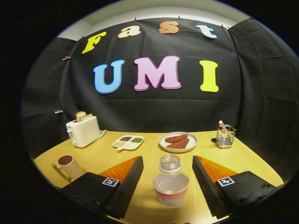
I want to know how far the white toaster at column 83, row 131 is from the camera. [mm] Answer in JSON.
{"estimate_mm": 480}
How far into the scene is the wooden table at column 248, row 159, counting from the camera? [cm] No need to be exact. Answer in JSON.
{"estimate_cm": 20}
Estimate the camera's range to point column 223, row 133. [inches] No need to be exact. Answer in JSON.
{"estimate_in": 13}
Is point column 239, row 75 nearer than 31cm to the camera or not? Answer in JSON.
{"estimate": false}
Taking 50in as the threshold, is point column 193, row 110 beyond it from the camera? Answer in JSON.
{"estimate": false}
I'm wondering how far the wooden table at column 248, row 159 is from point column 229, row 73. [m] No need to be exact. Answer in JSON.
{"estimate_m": 0.75}
